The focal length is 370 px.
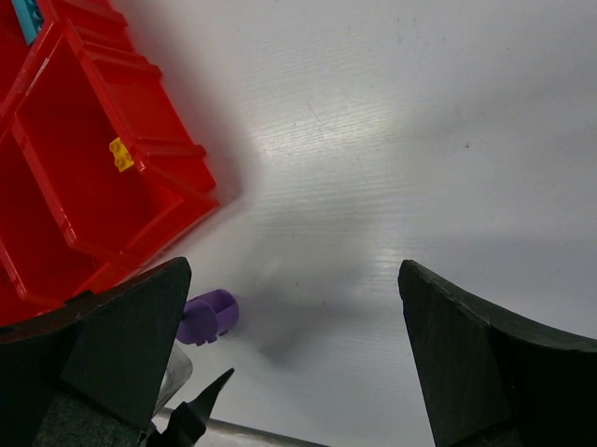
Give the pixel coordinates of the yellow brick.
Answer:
(122, 155)

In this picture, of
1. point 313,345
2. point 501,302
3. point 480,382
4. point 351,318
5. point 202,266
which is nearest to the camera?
point 480,382

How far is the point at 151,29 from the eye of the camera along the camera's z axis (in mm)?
339

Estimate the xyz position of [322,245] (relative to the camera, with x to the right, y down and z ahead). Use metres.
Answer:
(0.013, 0.019, 0.297)

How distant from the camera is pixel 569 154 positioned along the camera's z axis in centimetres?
21.2

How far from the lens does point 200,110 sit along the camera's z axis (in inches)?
13.00

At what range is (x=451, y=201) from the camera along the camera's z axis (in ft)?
0.808

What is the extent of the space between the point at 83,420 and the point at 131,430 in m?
0.027

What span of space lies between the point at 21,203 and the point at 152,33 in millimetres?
246

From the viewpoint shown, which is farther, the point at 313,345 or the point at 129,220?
the point at 129,220

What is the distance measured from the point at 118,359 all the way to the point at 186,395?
1.175 feet

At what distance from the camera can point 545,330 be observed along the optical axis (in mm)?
79

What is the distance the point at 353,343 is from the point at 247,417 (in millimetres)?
154

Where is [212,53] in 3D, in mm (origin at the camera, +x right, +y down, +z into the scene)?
(-81, -145, 313)

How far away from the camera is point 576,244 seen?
21.8 centimetres

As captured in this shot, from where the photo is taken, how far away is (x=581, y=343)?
6.7cm

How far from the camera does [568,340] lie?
0.227 feet

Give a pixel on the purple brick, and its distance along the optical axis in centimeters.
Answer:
(206, 317), 32.6 centimeters

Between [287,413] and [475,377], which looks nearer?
[475,377]
